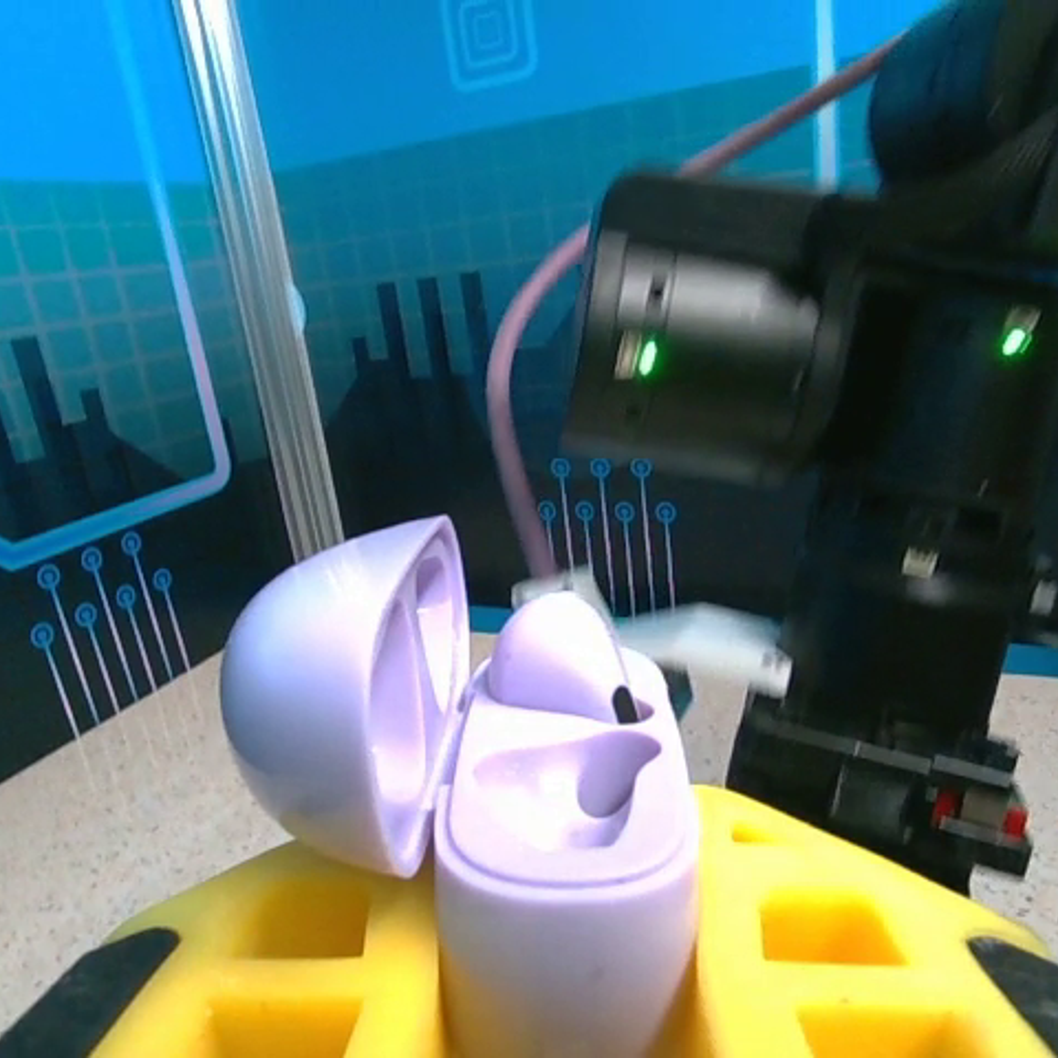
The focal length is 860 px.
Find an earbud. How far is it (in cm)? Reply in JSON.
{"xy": [554, 662], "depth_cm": 8.2}
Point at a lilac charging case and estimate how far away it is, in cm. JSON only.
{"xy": [560, 814], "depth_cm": 7.0}
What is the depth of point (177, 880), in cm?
47.4
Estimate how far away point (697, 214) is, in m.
0.193
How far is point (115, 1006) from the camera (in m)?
0.055
